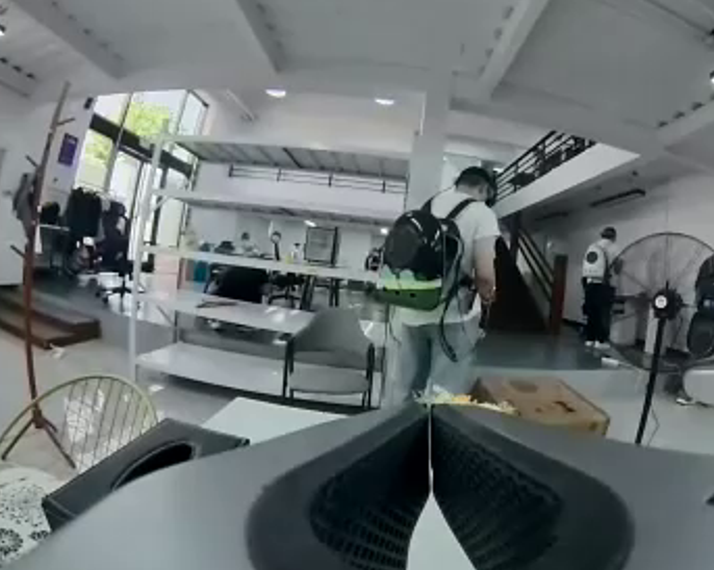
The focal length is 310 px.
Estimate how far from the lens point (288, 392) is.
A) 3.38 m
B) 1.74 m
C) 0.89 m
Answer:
B
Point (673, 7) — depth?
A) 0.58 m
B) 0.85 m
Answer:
B
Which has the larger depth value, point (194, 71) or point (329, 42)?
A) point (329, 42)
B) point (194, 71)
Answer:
B
